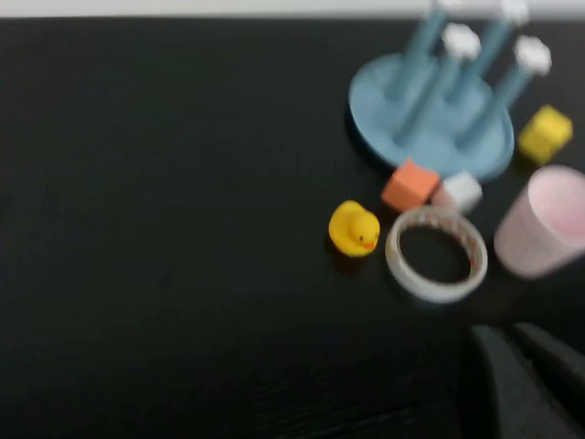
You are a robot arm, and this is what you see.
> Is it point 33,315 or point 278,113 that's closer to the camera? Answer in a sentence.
It looks like point 33,315 is nearer.
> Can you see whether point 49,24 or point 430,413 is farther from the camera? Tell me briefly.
Looks like point 49,24.
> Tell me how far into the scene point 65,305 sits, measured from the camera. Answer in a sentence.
Its depth is about 0.429 meters.
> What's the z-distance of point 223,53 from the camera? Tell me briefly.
Maybe 0.631 meters.
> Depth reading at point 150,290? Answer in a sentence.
I'd say 0.449 meters.
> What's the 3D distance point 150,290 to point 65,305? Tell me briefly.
roughly 0.063 meters
